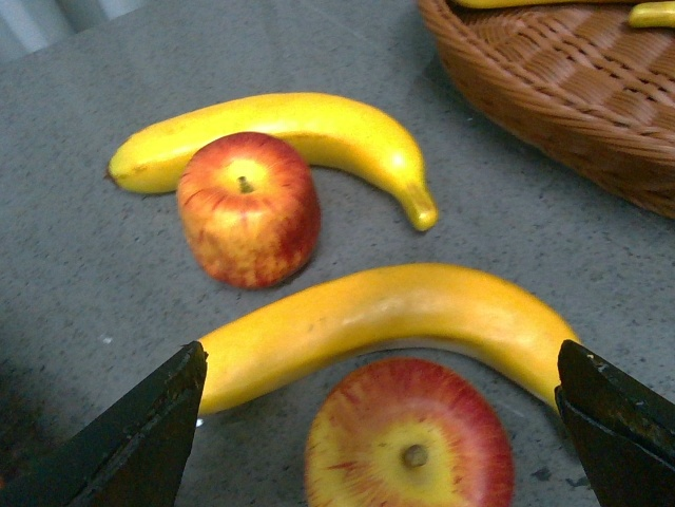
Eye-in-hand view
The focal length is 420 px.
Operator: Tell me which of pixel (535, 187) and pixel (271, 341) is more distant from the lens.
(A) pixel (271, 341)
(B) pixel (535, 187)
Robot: (B)
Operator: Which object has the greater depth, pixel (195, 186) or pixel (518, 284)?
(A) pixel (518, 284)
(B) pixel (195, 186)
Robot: (A)
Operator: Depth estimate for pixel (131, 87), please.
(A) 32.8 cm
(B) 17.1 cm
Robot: (A)
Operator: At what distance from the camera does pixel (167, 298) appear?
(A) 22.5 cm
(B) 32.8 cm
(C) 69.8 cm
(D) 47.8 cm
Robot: (A)
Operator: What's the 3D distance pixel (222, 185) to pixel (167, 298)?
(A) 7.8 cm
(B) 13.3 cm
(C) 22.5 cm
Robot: (A)
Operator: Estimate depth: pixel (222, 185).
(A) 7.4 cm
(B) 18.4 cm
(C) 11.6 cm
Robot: (B)
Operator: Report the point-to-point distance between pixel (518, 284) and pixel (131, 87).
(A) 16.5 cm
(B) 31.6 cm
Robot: (B)
